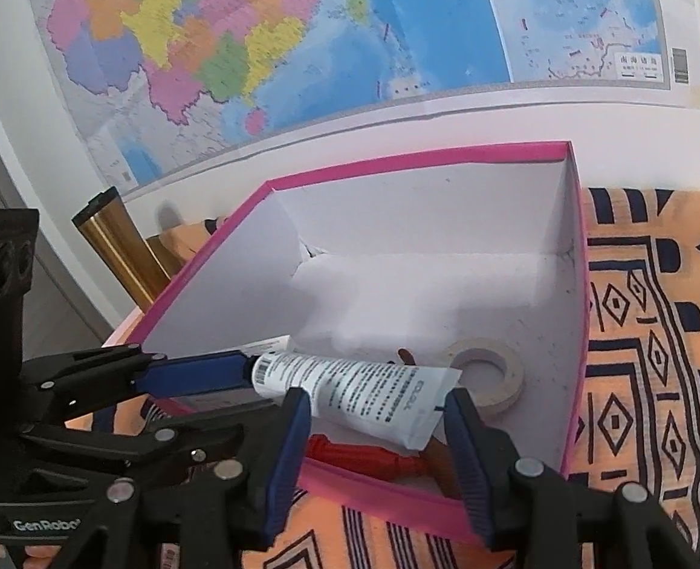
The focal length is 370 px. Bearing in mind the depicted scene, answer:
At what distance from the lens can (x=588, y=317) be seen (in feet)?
0.391

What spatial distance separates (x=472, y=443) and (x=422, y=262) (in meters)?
0.269

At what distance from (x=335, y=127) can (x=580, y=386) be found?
323mm

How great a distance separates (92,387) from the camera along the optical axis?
140 mm

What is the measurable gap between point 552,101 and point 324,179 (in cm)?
21.2

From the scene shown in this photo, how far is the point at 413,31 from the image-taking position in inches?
9.75

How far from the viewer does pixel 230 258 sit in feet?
1.107

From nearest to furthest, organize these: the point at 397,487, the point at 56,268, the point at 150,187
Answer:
the point at 397,487, the point at 150,187, the point at 56,268

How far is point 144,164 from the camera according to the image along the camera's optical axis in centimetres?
54.4

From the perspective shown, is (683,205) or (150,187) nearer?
(683,205)

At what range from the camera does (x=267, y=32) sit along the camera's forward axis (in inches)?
11.85

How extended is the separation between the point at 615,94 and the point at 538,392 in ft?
0.751

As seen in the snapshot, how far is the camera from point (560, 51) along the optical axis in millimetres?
203

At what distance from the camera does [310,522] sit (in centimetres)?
20.1

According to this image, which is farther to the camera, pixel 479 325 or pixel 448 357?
pixel 479 325

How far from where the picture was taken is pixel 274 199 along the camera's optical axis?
37.9 centimetres

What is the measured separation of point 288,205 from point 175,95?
0.239 meters

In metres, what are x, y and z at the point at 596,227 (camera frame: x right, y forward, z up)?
(0.196, 0.250, 0.049)

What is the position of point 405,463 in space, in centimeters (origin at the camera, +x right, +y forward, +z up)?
(3.2, 19.9, -10.5)

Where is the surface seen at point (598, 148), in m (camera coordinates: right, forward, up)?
(0.197, 0.237, 0.114)

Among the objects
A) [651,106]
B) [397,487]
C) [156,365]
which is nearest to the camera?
[397,487]

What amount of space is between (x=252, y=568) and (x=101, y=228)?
454 millimetres

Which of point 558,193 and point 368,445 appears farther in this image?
point 558,193
